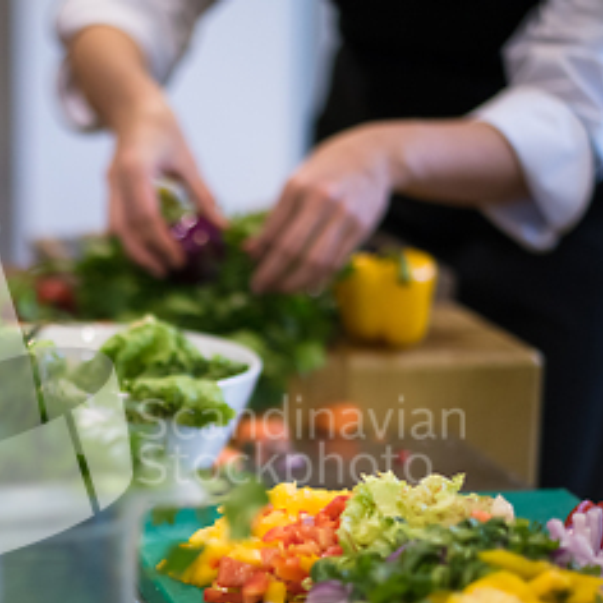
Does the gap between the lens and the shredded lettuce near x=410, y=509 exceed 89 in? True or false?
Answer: false
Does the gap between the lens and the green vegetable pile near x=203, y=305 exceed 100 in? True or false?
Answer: false
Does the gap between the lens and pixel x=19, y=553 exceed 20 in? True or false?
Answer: true
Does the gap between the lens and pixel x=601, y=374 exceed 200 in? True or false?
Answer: false
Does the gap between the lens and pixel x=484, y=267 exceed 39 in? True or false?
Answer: true
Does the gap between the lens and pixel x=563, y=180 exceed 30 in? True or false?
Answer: true
